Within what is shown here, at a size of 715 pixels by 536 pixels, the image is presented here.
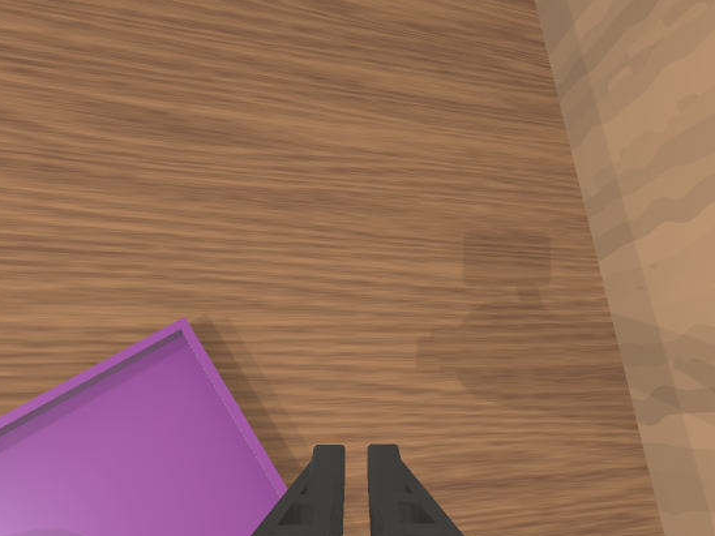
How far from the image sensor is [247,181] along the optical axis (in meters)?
0.349

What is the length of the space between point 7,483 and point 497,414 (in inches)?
12.02

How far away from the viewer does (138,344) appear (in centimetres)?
27.2

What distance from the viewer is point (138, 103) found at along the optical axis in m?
0.348

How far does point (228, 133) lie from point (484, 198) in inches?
8.82

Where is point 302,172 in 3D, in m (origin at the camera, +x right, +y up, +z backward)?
(-0.045, 0.077, -0.364)

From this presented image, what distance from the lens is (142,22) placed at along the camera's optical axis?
0.374 m

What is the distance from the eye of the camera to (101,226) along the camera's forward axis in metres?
0.310

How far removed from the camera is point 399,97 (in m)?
0.417

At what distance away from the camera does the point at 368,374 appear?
32.2 centimetres

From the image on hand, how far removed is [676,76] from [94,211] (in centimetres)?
62.6

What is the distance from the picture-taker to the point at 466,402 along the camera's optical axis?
0.333 meters

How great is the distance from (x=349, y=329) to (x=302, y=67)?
238 millimetres

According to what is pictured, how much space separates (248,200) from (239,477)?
191 millimetres

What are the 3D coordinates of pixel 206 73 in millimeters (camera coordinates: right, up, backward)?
(-125, 161, -373)

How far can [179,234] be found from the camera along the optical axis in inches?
12.67

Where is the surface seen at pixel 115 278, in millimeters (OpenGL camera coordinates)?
(-160, -7, -301)
